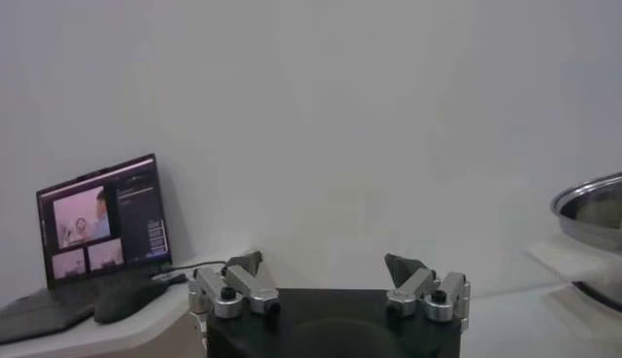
Of the point at <418, 101> and the point at <141, 174>, which has the smaller depth?
A) the point at <418, 101> B) the point at <141, 174>
A
what's the gap in depth from the point at <439, 19> to the point at <182, 181>
A) 13.2 cm B) 28.2 cm
A
If I'm looking through this camera, how far away is the point at <534, 192>?
A) 58.5 cm B) 125.4 cm C) 268.8 cm D) 575.9 cm
A
depth of the point at <341, 44>
A) 39.7 cm B) 24.1 cm C) 14.6 cm D) 65.4 cm
D
I'd like the distance from the camera to the point at <119, 344>.
A) 20.1 cm B) 37.6 cm
B
